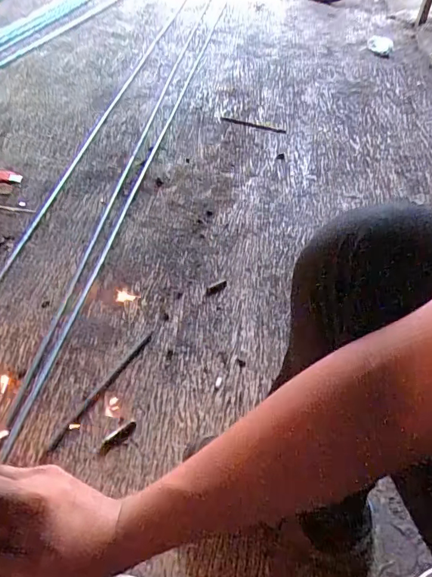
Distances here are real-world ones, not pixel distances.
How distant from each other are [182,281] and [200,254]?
93mm

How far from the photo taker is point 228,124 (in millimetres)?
1460

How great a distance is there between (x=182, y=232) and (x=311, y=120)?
0.785 meters

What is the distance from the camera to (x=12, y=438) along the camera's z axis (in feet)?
2.272

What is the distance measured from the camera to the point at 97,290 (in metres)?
0.912

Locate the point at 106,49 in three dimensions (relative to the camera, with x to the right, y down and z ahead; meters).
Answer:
(-0.509, -1.108, 2.056)

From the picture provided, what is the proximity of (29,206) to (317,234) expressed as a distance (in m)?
0.742

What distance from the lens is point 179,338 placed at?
0.856 meters

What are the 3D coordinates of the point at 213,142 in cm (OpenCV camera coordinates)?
(-0.7, -46.0, 139.6)

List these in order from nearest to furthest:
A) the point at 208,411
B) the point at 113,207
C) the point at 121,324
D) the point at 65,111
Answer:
the point at 208,411 < the point at 121,324 < the point at 113,207 < the point at 65,111

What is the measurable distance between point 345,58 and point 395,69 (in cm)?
22.5

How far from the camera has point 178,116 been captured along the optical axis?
1464 mm

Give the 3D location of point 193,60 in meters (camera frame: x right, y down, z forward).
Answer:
(-0.104, -1.026, 1.994)

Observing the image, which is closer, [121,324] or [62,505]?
[62,505]

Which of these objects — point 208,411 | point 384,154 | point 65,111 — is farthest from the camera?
point 65,111

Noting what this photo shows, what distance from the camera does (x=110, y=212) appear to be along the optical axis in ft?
3.751

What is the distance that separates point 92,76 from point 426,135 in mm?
1313

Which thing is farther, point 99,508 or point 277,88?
point 277,88

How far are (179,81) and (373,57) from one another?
0.878m

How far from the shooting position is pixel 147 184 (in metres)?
1.195

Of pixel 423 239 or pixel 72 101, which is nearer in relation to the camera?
pixel 423 239

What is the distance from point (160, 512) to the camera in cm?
31.2

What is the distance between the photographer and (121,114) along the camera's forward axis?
5.019 feet
